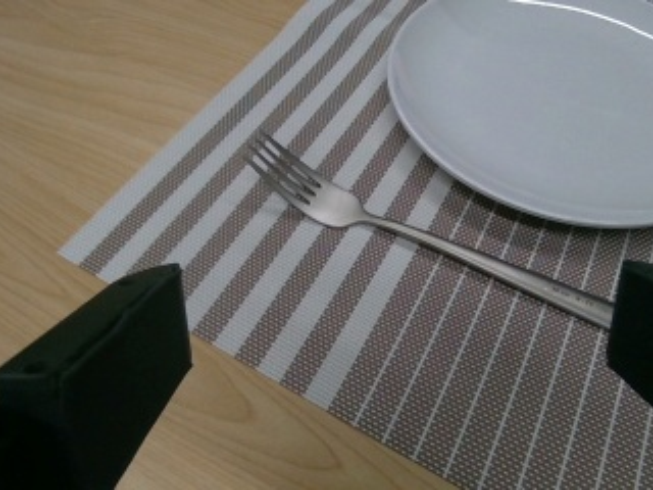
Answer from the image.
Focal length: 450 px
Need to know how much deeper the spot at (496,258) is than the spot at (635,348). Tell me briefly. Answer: Close to 4.8 inches.
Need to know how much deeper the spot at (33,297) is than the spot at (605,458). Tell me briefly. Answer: Close to 2.0 inches.
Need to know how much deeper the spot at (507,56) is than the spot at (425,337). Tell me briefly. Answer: Close to 3.3 inches.
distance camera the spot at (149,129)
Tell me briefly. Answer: 10.3 inches or so.
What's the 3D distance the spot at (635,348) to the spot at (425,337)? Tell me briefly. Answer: Straight line: 4.5 inches.
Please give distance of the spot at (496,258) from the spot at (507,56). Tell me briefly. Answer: Approximately 5.9 inches.
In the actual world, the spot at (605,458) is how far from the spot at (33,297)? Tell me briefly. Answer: About 9.9 inches.
